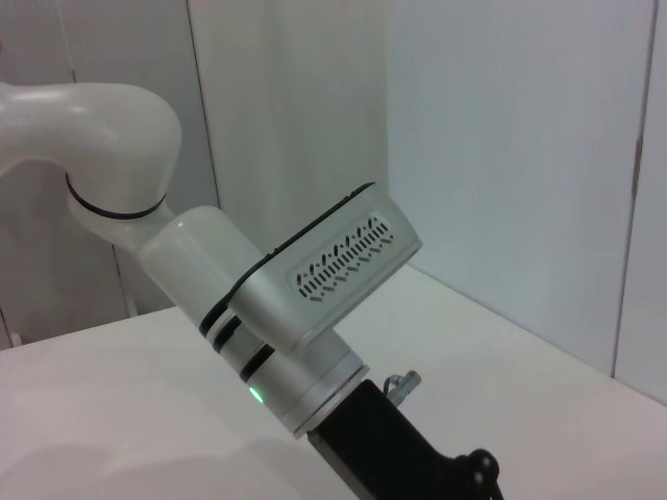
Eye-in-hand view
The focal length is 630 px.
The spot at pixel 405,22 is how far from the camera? I'd say 0.766 metres.
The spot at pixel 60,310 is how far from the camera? I'd say 1.875 metres.
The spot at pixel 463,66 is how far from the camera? I'd say 0.688 metres.
